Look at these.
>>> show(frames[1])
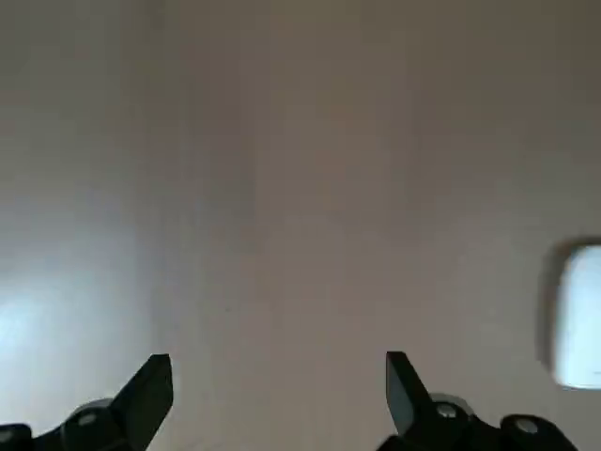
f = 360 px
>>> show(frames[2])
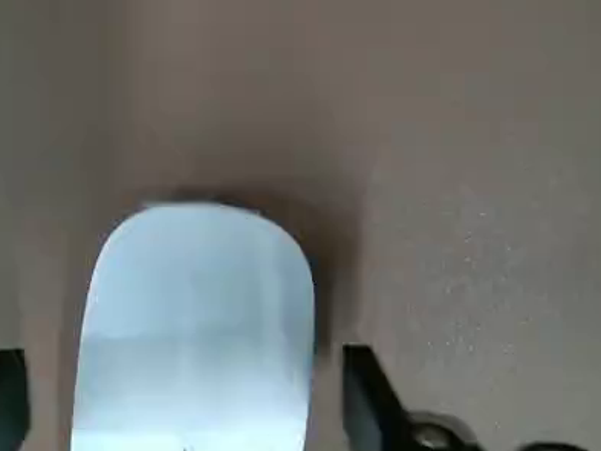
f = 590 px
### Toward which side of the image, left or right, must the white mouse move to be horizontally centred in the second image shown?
right

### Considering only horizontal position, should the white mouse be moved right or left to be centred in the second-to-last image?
left

